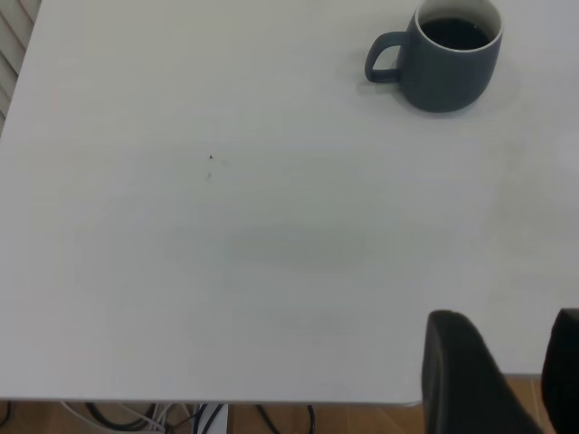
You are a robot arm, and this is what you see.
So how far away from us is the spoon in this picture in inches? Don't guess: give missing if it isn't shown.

missing

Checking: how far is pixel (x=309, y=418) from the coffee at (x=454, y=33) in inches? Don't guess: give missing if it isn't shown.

37.6 in

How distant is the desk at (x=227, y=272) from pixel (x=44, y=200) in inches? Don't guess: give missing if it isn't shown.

7.8 in

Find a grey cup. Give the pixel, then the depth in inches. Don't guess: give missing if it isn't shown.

(x=451, y=56), 19.6 in

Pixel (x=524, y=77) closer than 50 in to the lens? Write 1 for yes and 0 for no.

1

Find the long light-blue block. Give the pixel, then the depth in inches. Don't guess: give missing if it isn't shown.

missing

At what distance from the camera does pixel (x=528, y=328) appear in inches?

18.5 in

